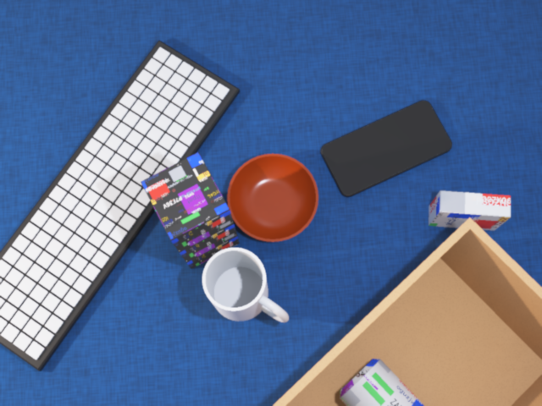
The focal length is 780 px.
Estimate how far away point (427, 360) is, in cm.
94.5
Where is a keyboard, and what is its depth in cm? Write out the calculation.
Location: (102, 200)
Endpoints: (59, 173), (139, 230)
Span in pixels = sqrt((139 - 59)**2 + (230 - 173)**2) = 98 px
Physical span ~ 12.9 cm
Depth = focal length * physical span / span in pixels = 780 * 12.9 / 98 = 102.7 cm
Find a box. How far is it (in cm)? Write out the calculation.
Location: (191, 210)
Endpoints: (163, 226), (222, 196)
Span in pixels = sqrt((222 - 163)**2 + (226 - 196)**2) = 66 px
Physical span ~ 6.8 cm
Depth = focal length * physical span / span in pixels = 780 * 6.8 / 66 = 80.4 cm
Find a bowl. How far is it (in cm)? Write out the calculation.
Location: (273, 197)
Endpoints: (272, 154), (272, 241)
Span in pixels = 241 - 154 = 87 px
Physical span ~ 11.1 cm
Depth = focal length * physical span / span in pixels = 780 * 11.1 / 87 = 99.5 cm
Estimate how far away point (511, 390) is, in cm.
93.4
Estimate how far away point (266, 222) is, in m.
0.989
